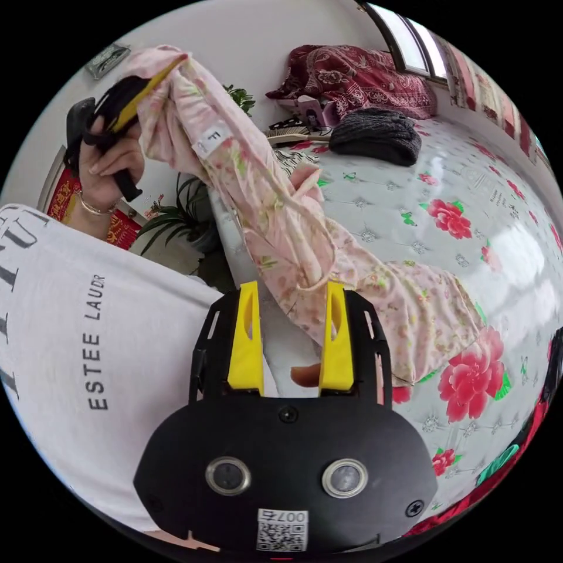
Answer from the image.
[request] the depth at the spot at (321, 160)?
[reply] 47.0cm.
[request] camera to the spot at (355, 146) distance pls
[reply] 41.1cm.
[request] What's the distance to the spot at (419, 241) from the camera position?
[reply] 24.1cm.
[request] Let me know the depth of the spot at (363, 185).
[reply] 35.5cm.
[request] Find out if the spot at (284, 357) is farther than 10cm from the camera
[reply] Yes.
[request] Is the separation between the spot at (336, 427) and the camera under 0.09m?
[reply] Yes.
